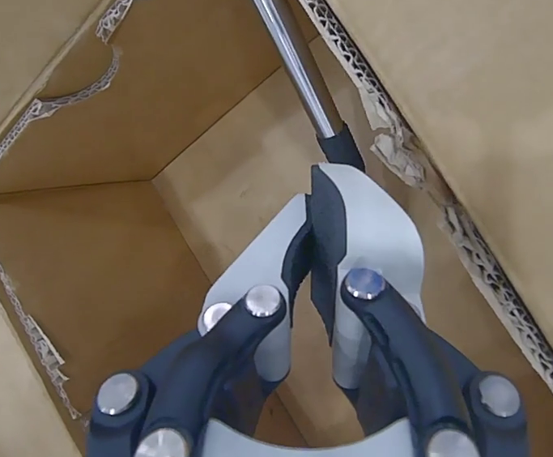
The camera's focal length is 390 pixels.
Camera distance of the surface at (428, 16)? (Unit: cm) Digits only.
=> 11.4
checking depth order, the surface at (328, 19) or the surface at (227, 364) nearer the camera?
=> surface at (227, 364)
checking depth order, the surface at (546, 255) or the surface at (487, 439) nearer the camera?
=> surface at (487, 439)
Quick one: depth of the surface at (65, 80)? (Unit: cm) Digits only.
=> 19.0
